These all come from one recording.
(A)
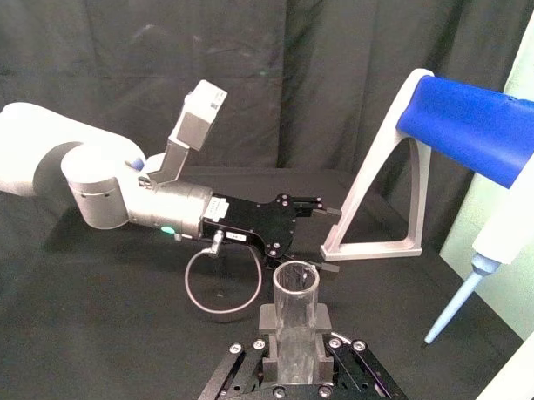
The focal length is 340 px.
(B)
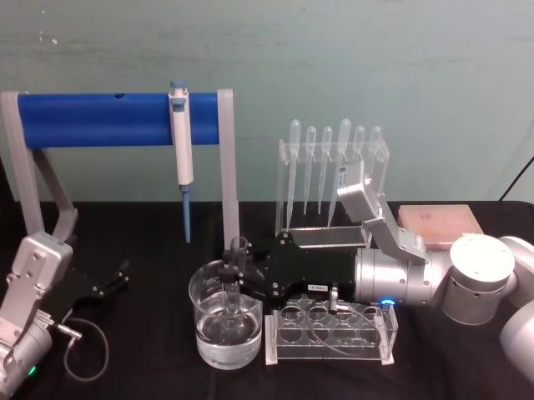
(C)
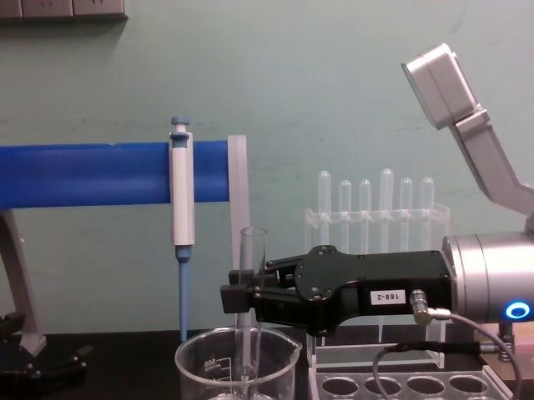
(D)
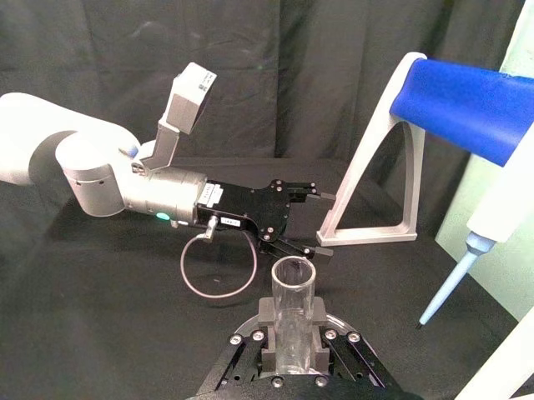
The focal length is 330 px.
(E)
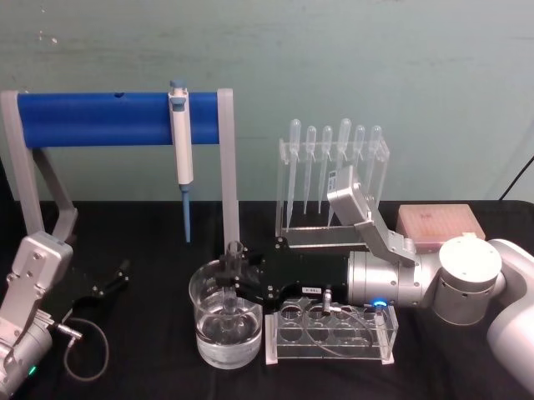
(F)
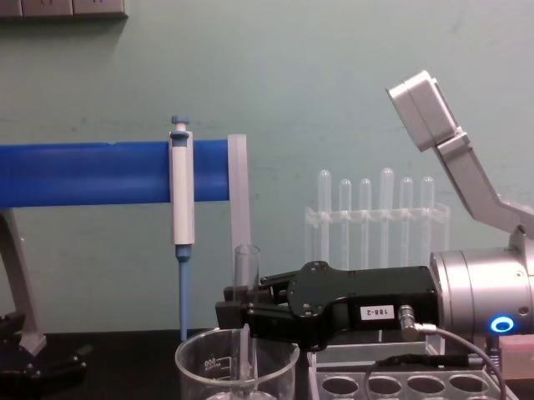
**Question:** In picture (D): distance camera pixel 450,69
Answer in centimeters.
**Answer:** 34

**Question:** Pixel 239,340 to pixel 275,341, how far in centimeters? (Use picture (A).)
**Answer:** 26

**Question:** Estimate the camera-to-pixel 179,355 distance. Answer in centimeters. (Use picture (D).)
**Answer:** 32

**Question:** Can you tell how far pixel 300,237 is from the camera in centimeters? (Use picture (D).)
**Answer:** 52

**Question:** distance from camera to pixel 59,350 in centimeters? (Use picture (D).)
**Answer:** 32

